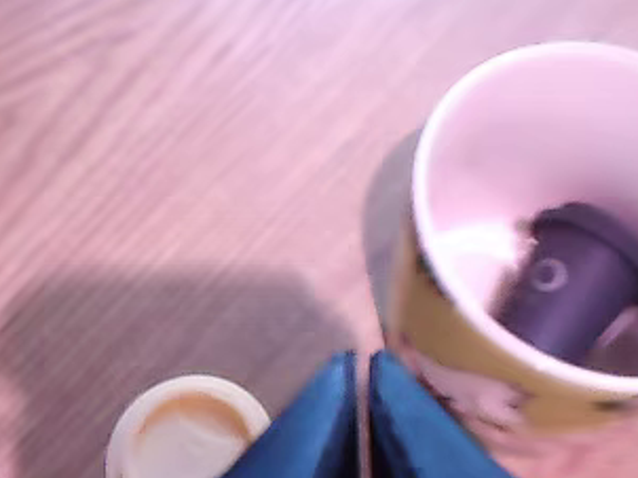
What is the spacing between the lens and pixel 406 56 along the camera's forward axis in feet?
1.032

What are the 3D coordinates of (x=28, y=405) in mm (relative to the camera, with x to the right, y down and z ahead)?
(-75, 43, 252)

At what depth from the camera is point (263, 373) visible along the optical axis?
26.3cm

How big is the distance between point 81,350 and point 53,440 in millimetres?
25

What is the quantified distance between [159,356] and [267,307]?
0.032 meters

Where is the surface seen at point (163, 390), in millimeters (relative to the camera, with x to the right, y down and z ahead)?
(-34, 33, 215)

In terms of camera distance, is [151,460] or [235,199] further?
[235,199]

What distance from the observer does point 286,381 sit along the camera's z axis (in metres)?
0.263

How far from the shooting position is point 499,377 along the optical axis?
20.3 centimetres

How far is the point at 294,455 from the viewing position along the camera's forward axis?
10.2 centimetres

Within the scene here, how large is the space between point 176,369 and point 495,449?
86 mm

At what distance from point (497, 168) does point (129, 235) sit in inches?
4.15

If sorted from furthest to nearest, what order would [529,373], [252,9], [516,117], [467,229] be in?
[252,9]
[467,229]
[516,117]
[529,373]

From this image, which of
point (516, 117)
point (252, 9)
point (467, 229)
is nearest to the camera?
point (516, 117)

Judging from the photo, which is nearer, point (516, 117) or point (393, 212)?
point (516, 117)

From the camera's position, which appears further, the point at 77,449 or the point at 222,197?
the point at 222,197

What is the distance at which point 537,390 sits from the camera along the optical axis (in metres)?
0.199

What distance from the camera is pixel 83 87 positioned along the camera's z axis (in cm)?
29.6

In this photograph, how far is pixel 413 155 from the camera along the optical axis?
11.75 inches

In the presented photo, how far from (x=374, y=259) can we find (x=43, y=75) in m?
0.118

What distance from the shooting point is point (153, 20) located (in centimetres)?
31.0

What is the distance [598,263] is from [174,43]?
15.0 centimetres

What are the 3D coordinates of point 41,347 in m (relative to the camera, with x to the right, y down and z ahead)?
(-0.074, 0.029, 0.259)
